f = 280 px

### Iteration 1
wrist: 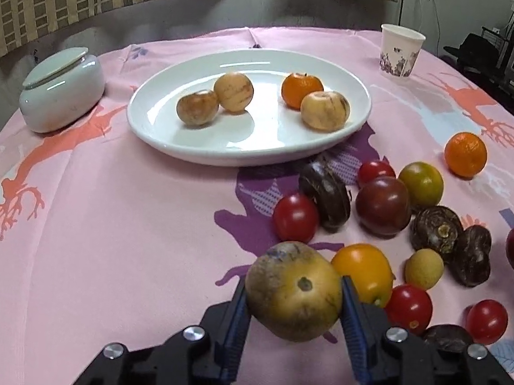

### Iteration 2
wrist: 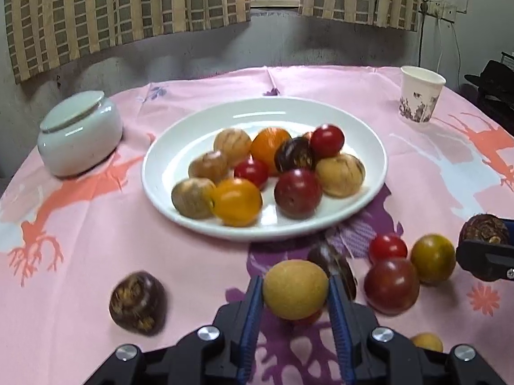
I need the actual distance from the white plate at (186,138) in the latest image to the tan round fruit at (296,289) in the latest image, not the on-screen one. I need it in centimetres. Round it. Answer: 27

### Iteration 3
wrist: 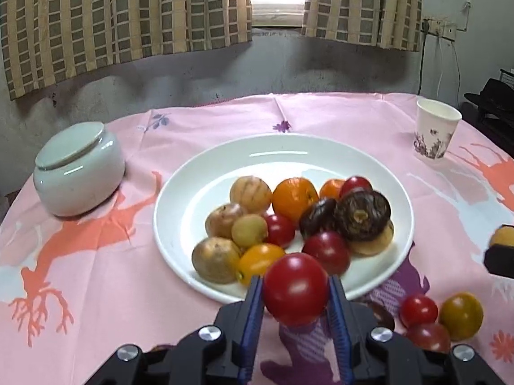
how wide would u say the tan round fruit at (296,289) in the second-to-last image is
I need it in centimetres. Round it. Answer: 3
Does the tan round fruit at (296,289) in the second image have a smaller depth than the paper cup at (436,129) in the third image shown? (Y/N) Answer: Y
